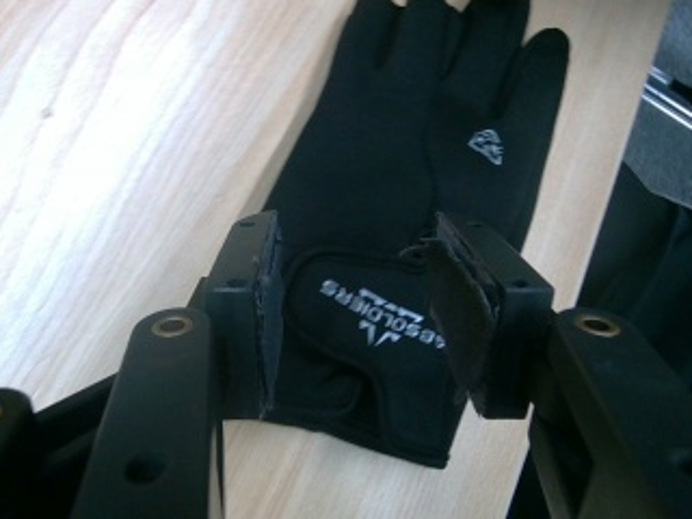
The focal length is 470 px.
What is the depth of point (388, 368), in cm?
16.7
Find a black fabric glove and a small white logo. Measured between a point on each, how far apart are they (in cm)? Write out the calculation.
Black fabric glove: at (366, 392), depth ≈ 17.1 cm
Small white logo: at (390, 323), depth ≈ 16.7 cm
Offset in the image plane ≈ 2.7 cm
Depth offset = 17.1 - 16.7 = 0.4 cm
Distance = sqrt(offset in the image plane^2 + depth offset^2) = sqrt(2.7^2 + 0.4^2) = 2.7 cm
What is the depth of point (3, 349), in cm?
16.0
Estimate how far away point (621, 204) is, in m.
0.303
